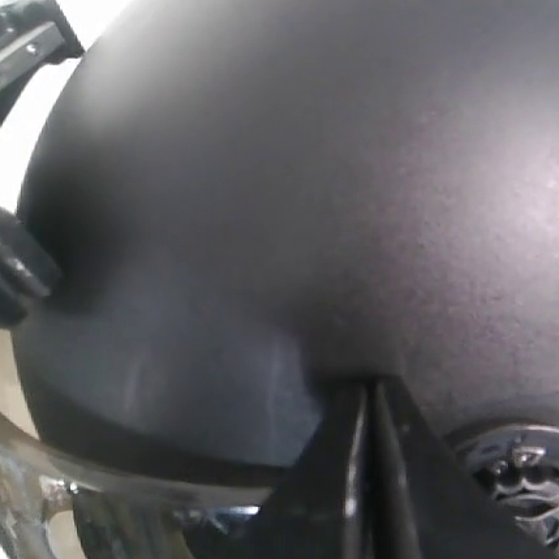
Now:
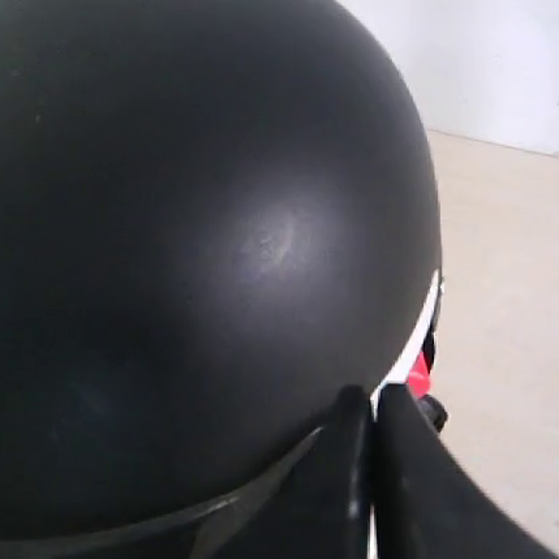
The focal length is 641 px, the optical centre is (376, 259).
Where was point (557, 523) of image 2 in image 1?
out of view
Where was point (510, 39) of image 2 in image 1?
out of view
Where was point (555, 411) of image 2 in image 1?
out of view
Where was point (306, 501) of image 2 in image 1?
on the gripper
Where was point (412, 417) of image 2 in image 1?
on the gripper
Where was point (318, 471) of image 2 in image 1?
on the gripper
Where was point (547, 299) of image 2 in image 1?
out of view
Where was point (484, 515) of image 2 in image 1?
on the gripper
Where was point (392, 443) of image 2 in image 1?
on the gripper
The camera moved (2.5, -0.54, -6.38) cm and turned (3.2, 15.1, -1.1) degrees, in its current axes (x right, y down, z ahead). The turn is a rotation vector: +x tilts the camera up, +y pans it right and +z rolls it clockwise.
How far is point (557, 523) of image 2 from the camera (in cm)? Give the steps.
In image 1: out of view, so can't triangulate
Estimated depth ~ 46.3 cm
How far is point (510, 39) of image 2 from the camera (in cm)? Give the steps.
In image 1: out of view, so can't triangulate
Estimated depth ~ 60.8 cm
